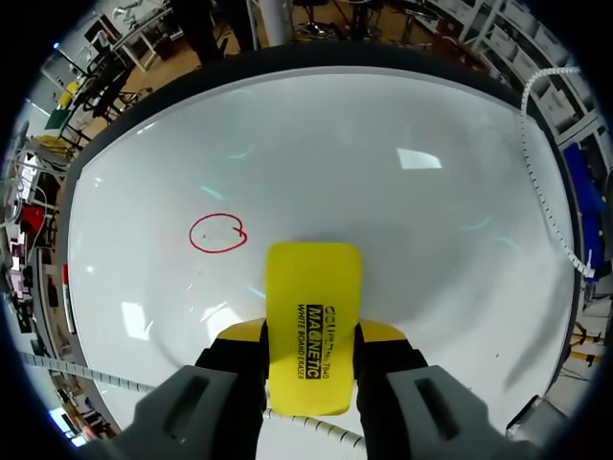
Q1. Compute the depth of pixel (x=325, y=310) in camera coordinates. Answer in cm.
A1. 8.8

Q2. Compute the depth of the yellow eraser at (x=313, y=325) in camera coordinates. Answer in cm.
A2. 8.7

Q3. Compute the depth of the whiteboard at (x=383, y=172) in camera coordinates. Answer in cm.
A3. 13.3

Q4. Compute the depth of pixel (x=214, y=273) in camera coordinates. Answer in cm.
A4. 13.0

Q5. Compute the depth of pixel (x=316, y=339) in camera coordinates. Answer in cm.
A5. 8.5

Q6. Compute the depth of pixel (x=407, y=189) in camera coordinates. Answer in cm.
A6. 13.1

